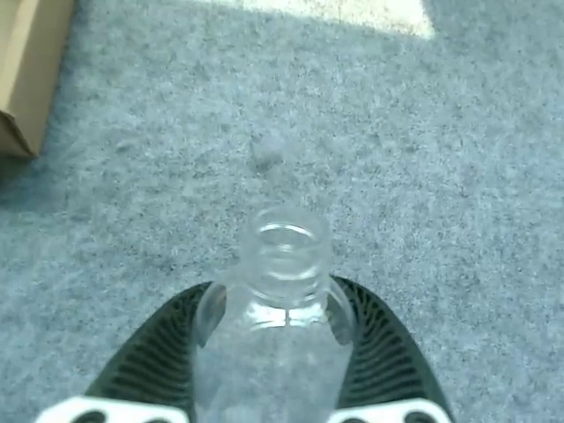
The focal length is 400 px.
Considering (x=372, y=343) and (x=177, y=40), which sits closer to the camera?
(x=372, y=343)

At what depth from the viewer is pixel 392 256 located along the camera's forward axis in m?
0.199

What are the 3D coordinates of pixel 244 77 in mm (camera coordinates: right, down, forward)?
(-24, -68, 201)

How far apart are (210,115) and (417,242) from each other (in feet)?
0.400

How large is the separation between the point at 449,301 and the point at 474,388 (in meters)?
0.042

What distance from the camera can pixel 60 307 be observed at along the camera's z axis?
156mm

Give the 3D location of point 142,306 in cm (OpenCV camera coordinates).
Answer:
(-6.1, 3.9, 16.4)

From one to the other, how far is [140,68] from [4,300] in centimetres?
11.4

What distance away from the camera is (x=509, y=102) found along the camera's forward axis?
245mm

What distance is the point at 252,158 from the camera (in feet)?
0.628

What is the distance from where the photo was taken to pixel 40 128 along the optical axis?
16.3 centimetres

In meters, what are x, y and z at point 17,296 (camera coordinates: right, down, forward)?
(-0.106, 0.032, 0.153)

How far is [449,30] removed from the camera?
246 mm

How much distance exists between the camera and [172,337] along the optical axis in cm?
9.5

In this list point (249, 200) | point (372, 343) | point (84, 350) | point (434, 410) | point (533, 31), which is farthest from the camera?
point (533, 31)

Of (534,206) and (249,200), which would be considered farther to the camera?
(534,206)

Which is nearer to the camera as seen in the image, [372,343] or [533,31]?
[372,343]

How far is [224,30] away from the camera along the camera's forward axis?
0.204m

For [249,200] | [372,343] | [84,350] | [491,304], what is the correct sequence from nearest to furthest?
[372,343]
[84,350]
[249,200]
[491,304]

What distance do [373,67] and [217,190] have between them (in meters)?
0.115

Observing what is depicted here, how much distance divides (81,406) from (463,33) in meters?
0.272

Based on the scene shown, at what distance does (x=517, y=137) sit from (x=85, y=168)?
0.773 ft

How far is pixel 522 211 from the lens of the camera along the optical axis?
0.228 meters
